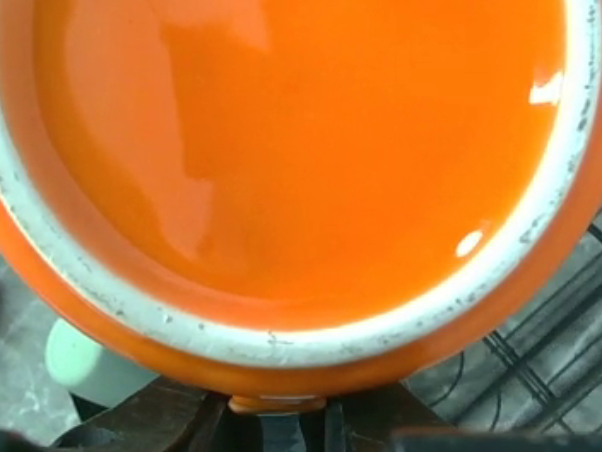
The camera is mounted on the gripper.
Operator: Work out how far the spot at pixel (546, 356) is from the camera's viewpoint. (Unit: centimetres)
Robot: The depth is 40.4 cm.
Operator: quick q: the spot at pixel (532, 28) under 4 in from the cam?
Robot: Yep
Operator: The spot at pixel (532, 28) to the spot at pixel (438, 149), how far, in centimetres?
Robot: Somewhere around 1.7 cm.
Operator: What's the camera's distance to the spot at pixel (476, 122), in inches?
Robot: Depth: 3.2 in.
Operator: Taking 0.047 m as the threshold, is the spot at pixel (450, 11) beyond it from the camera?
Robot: Yep
